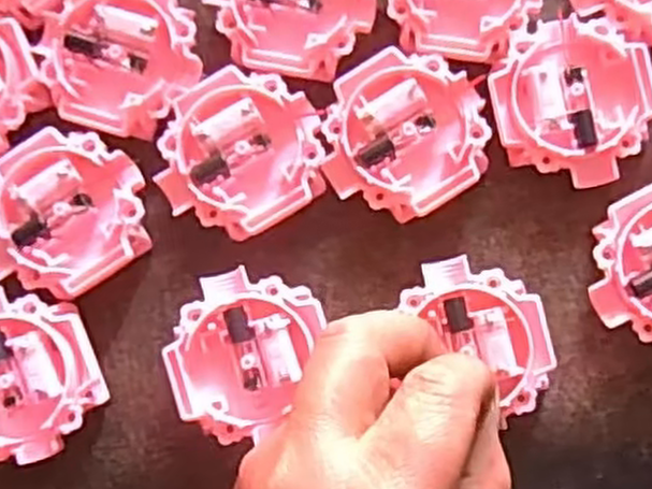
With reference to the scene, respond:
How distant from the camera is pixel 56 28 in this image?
0.291m

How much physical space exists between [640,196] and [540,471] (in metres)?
0.097

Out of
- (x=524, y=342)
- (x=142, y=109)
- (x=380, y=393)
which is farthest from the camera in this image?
(x=142, y=109)

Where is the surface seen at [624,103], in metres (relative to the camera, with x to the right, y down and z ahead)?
(0.098, -0.046, 0.265)

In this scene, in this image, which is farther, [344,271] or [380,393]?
[344,271]

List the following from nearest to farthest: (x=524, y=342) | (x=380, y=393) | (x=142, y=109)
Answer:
(x=380, y=393), (x=524, y=342), (x=142, y=109)

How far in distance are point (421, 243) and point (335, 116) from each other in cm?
5.1

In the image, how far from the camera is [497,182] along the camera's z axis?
277 millimetres

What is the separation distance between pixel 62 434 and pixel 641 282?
191mm

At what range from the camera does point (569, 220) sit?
0.273m

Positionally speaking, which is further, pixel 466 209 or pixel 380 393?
pixel 466 209

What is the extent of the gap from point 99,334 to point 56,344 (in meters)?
0.017

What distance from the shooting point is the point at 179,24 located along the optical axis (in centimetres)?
28.5

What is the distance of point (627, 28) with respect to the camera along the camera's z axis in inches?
10.57

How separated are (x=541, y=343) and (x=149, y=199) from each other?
0.139 meters

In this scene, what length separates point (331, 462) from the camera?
205 mm

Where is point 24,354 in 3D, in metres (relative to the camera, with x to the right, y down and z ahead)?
(-0.096, 0.035, 0.275)

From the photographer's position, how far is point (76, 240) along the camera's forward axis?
28.6cm

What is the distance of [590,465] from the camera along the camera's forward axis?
267 millimetres

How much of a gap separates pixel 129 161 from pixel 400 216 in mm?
93

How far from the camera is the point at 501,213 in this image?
277mm

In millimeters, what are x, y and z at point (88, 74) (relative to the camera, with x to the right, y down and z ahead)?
(-79, -57, 289)
